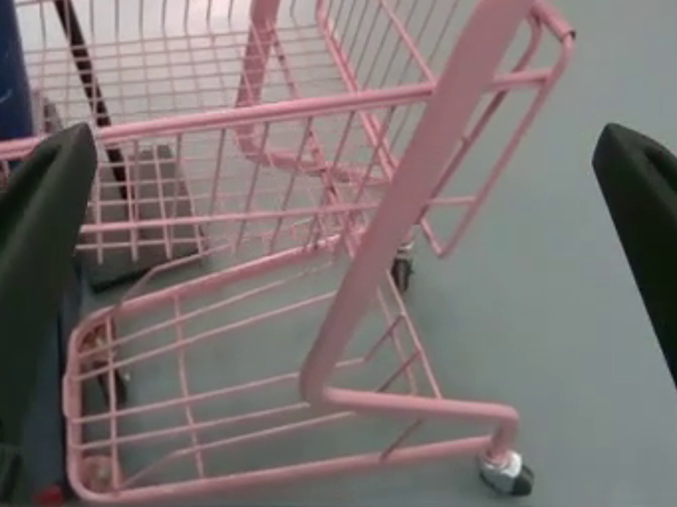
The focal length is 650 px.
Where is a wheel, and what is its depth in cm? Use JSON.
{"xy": [507, 476], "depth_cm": 89.9}
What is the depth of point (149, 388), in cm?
96.4
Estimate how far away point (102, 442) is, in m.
0.871
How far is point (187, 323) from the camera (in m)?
1.054
